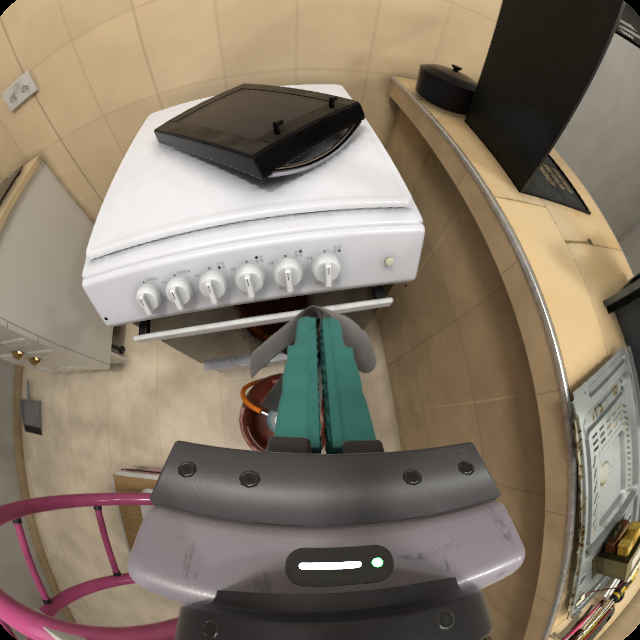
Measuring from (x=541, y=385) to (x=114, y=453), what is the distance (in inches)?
62.21

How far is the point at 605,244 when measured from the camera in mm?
359

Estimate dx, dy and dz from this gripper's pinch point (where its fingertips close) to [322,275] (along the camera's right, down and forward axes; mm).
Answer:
(5, -67, 195)

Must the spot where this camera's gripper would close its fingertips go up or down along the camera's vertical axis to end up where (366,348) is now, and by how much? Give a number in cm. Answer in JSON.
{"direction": "down", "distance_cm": 2.3}

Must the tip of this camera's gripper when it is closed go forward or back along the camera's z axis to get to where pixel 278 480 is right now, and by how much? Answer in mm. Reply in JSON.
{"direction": "back", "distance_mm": 118}

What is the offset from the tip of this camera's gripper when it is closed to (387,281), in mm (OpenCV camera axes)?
(109, -68, 246)

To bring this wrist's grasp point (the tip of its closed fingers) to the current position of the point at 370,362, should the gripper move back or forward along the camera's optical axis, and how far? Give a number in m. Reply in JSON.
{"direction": "forward", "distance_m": 0.128}

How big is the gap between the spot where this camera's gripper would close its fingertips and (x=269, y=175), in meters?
0.258

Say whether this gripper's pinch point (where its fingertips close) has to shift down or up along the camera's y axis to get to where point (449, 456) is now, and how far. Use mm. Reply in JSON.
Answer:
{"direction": "down", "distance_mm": 29}

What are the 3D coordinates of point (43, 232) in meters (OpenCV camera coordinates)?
(-0.964, -0.305, 0.528)

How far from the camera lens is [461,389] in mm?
579

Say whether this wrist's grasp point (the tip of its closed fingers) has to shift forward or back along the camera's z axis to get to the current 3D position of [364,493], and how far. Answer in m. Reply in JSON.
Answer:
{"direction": "back", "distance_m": 0.120}

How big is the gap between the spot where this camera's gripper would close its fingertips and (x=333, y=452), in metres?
0.100

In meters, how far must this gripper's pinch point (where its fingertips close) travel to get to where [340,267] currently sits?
0.218

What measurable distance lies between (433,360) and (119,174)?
0.907m

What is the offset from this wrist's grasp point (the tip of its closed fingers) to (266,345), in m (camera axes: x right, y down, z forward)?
(-0.042, 0.014, 0.042)

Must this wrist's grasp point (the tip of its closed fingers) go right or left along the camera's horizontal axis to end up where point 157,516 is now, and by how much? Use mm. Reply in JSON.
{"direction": "left", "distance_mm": 31}

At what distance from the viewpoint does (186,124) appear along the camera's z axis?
357 mm

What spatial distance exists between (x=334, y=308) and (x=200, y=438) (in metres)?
0.936

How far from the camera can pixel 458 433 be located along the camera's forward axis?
589 mm
